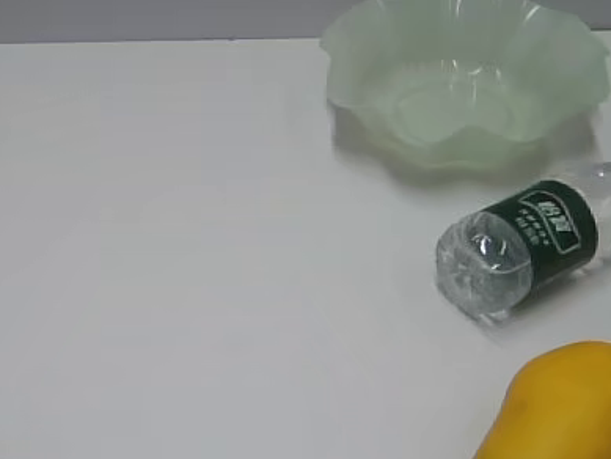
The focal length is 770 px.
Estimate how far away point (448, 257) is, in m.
0.451
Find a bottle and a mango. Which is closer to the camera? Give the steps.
Bottle: pixel (575, 219), depth ≈ 44.0 cm
Mango: pixel (558, 448), depth ≈ 34.3 cm
Comparison: 34.3 < 44.0
Answer: mango
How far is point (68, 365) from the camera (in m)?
0.438
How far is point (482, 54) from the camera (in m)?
0.635
